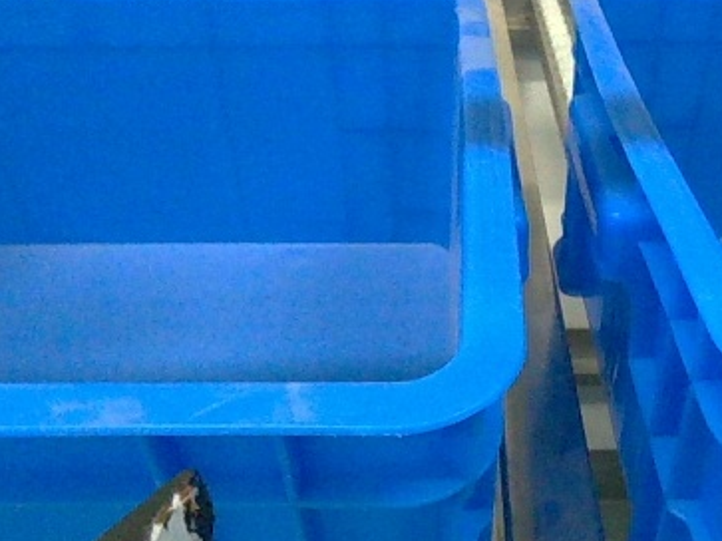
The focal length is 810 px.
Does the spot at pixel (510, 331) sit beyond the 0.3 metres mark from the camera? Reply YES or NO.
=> NO
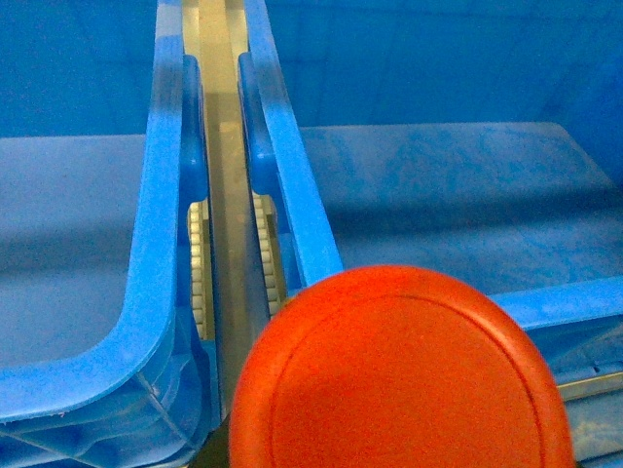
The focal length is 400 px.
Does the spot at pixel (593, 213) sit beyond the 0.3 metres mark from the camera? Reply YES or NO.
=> YES
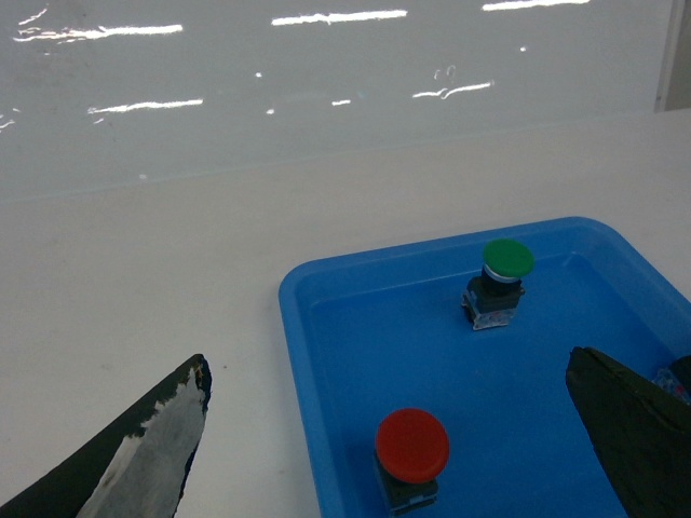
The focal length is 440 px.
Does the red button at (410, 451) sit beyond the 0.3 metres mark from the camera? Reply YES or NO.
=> NO
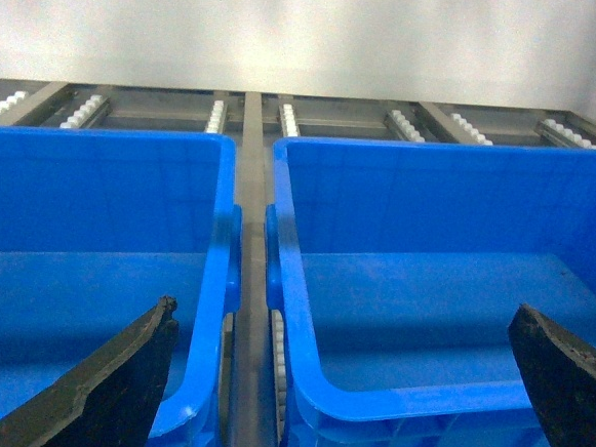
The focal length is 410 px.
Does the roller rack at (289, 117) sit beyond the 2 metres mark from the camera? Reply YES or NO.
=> NO
